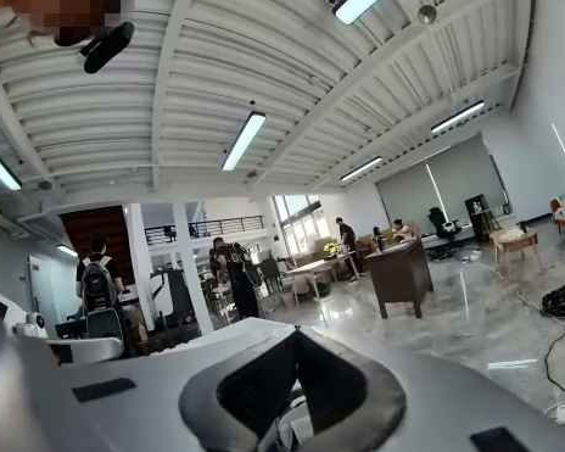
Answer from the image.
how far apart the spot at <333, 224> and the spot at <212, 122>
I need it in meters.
3.356

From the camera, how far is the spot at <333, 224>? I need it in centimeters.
439.5

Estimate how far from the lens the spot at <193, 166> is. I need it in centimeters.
284.8

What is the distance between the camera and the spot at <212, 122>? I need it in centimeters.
221.6

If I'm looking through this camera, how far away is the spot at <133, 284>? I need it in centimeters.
305.7

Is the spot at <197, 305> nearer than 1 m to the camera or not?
No

